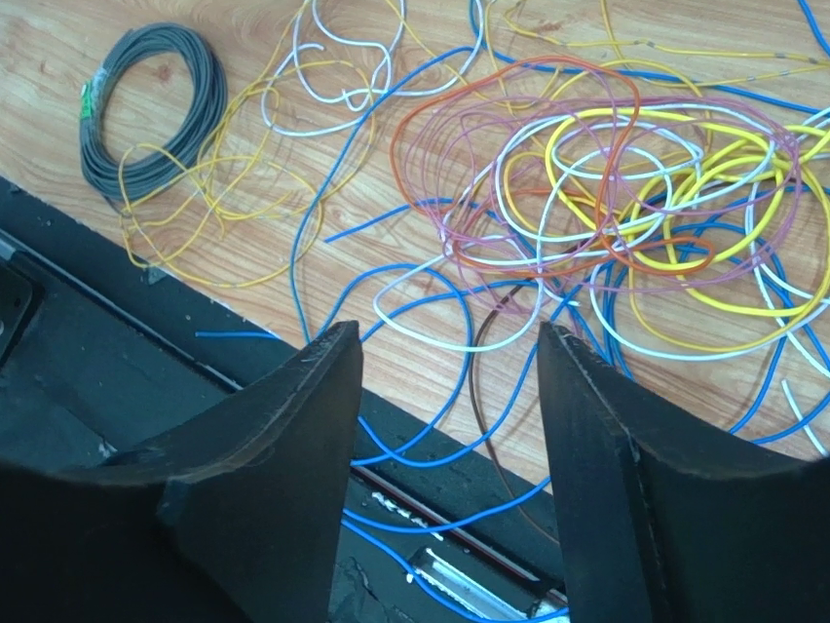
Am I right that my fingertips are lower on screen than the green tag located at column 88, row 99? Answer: Yes
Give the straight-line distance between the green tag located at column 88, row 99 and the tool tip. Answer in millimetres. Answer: Approx. 400 mm
